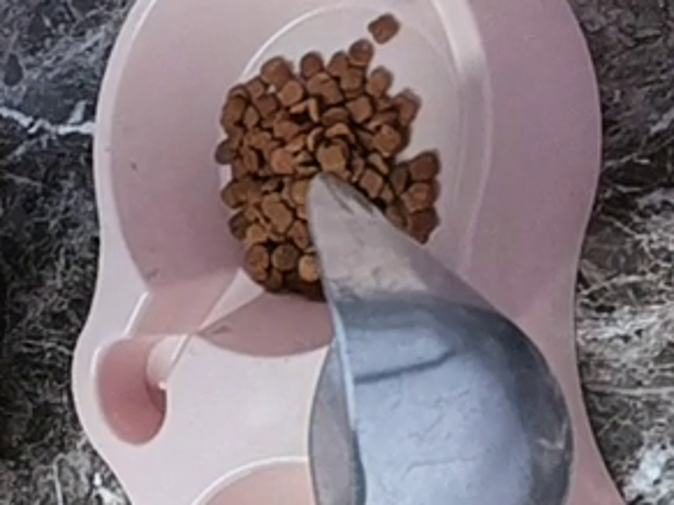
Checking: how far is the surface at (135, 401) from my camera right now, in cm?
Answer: Approximately 25.2 cm.
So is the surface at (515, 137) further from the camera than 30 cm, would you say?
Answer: No.
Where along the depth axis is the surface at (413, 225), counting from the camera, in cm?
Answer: Roughly 22.9 cm.
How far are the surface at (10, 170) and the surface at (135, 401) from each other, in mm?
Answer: They're about 167 mm apart.
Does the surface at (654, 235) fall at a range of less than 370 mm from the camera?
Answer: Yes.
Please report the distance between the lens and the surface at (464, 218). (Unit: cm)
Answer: Around 18.2 cm.
